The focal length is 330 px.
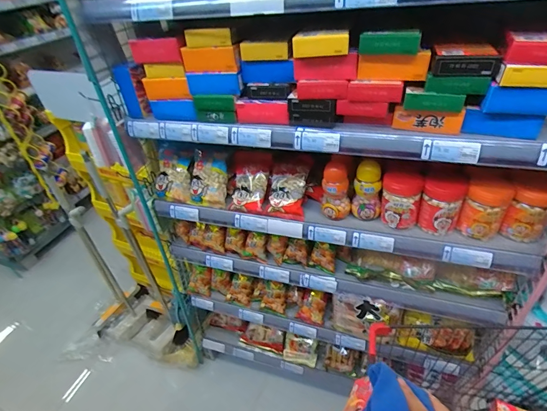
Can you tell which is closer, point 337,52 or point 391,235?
point 337,52

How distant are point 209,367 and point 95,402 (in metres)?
0.644

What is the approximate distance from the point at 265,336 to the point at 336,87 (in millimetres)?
1134

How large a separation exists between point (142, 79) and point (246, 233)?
1.648ft

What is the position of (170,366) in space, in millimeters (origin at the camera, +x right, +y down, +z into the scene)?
(-492, 765, 1595)

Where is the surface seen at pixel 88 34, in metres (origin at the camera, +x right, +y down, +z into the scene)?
(-0.408, -0.376, 0.727)

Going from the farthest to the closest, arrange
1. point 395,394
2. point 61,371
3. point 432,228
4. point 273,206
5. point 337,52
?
point 61,371 > point 273,206 > point 432,228 > point 337,52 > point 395,394

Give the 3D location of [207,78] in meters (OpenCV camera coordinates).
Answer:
(-0.139, -0.268, 0.699)

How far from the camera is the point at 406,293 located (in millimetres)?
893

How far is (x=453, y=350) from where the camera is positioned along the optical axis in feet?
3.220

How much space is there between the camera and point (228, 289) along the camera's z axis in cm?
124.9

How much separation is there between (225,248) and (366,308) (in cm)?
45.9

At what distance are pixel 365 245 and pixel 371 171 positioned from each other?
0.583ft

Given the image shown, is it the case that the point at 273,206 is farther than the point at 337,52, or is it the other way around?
the point at 273,206

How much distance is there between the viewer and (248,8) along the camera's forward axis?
56.5cm

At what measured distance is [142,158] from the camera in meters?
0.991

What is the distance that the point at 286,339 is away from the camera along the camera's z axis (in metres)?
1.359

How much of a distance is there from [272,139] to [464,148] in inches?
14.34

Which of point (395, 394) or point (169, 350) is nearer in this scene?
point (395, 394)

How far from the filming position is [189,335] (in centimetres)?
153.4

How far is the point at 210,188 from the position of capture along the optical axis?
91.3cm

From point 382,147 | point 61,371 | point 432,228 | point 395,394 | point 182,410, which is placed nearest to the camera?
point 395,394

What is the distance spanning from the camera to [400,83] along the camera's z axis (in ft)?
1.897
